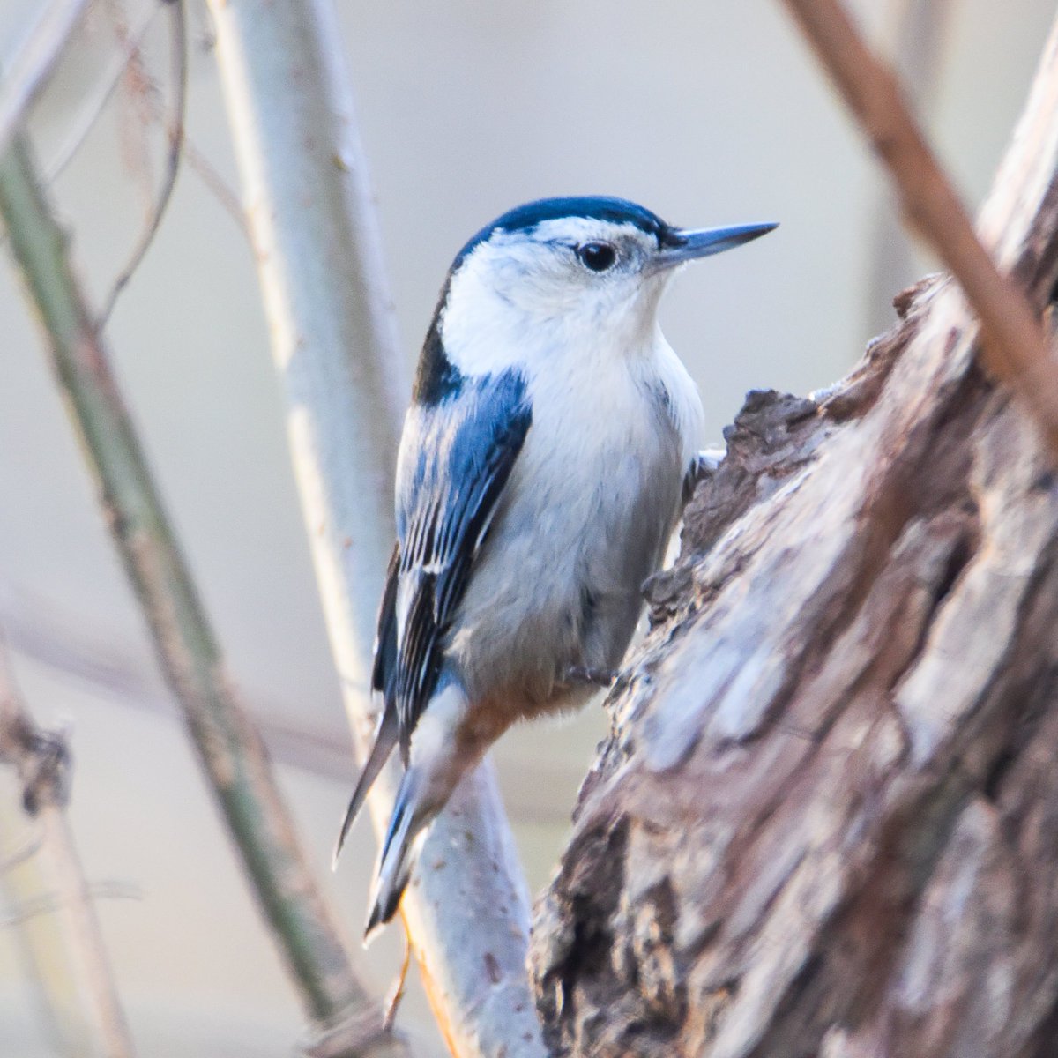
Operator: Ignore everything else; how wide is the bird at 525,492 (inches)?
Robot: roughly 1.8 inches
